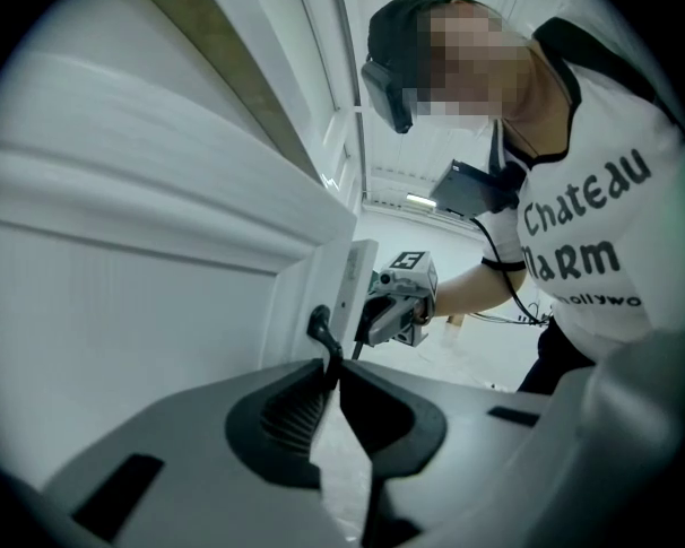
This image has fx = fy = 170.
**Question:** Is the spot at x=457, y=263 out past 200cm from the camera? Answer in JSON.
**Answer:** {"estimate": true}

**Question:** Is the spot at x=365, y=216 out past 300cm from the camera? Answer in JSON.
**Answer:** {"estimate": true}

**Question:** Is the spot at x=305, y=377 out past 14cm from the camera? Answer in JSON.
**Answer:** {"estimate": false}

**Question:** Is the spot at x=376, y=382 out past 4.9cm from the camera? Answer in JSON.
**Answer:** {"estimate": true}

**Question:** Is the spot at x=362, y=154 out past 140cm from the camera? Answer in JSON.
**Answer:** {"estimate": true}

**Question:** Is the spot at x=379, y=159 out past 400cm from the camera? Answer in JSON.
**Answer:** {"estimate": false}

